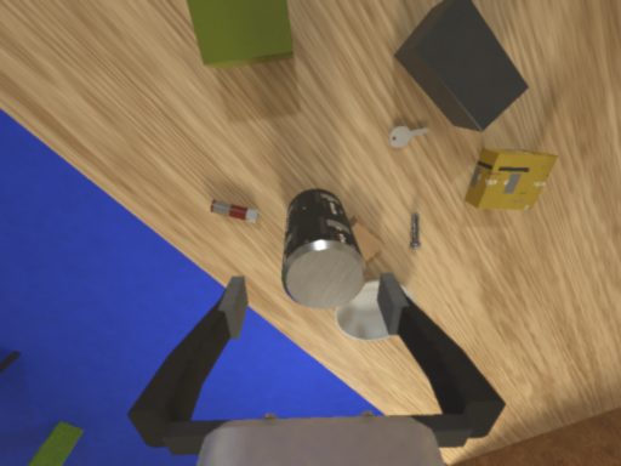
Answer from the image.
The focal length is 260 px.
Does the direction the gripper faces take it within 2 inches of the bolt? True or false?
False
Does the direction the gripper faces take it within 2 inches of the block located at (365, 238)? True or false?
False
Say how far the tool tip is from the can. Reply in plain English.
It's 1.0 inches.
Quick one: lateral offset from the jaws to the bowl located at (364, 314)? Reply in plain English.
3.2 inches right, roughly.
how much sideways and how much vertical for the gripper to target the block located at (241, 32)
Reply in plain English.
Shift it 2.0 inches left and 6.2 inches up.
